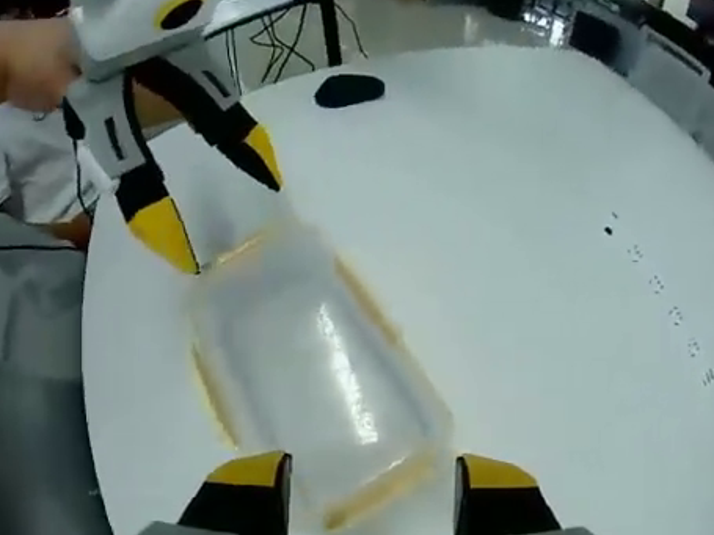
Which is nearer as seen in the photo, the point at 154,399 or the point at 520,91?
the point at 154,399

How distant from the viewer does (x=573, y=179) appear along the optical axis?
33.5 centimetres

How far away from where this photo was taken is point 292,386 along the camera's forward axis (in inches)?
9.31

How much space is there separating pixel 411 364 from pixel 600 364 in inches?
6.62

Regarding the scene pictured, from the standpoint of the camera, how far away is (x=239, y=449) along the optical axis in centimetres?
21.2

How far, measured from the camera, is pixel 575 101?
45.0 centimetres

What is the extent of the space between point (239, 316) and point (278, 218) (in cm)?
10.9

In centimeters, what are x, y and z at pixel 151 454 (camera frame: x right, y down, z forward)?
(-17.9, 15.4, 20.9)

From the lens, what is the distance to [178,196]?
37.1 centimetres

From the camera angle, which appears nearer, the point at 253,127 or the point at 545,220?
the point at 253,127

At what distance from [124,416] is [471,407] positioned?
0.303 m

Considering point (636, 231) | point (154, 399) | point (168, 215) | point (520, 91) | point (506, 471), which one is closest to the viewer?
point (506, 471)

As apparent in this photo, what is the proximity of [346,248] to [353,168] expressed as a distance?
0.364 feet

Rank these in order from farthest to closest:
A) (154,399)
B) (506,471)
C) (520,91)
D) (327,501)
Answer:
1. (520,91)
2. (154,399)
3. (327,501)
4. (506,471)

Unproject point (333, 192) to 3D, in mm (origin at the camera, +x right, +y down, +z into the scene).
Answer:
(-25, -79, 341)

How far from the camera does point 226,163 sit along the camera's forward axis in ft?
1.286

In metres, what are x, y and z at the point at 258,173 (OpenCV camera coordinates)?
(-0.070, -0.067, 0.220)

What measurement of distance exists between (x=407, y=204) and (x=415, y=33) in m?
3.209

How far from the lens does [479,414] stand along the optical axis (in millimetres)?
212

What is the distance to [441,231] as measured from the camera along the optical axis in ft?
0.992

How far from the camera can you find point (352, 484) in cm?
19.4

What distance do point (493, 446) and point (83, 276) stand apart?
49.2 centimetres

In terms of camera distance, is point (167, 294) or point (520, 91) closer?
point (167, 294)
